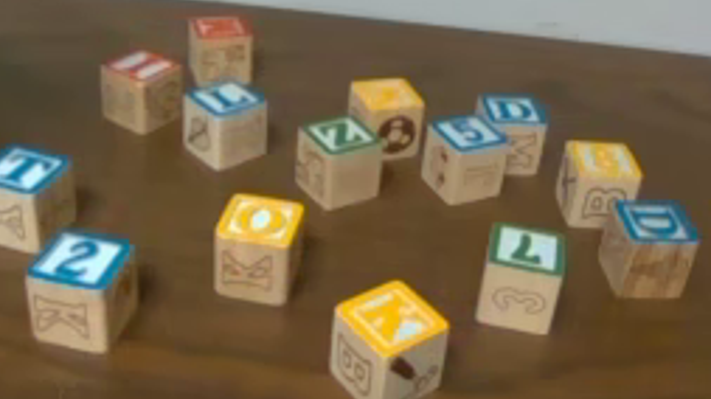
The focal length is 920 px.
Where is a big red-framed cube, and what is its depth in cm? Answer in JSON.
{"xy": [139, 80], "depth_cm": 44.7}
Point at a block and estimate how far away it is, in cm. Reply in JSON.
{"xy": [389, 332], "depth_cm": 31.0}
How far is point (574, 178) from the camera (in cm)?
42.0
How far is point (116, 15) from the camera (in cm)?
58.5
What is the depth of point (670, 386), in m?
0.346
